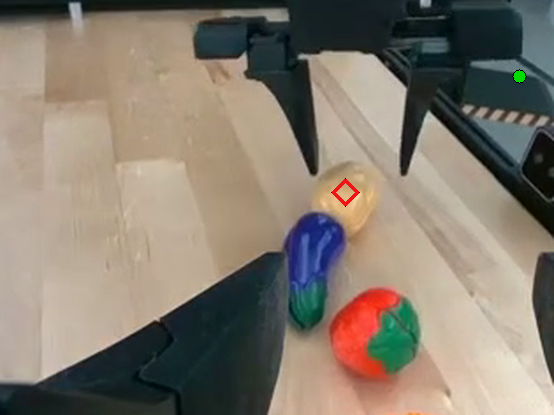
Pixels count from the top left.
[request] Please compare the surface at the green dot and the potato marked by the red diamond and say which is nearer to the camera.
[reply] the potato marked by the red diamond
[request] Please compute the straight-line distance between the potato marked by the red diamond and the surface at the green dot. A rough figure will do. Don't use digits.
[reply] two hundred thirty-six centimetres
